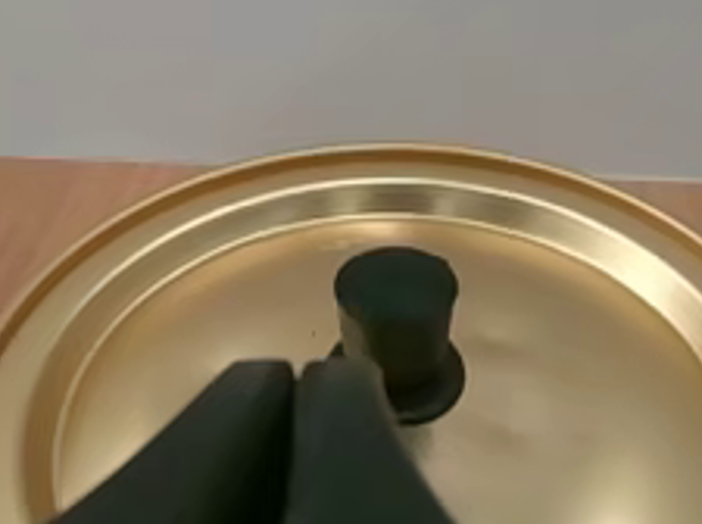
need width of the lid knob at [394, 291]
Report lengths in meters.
around 0.018 m
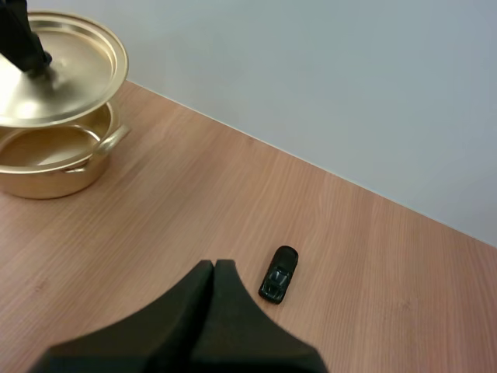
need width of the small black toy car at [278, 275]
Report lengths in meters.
around 0.027 m
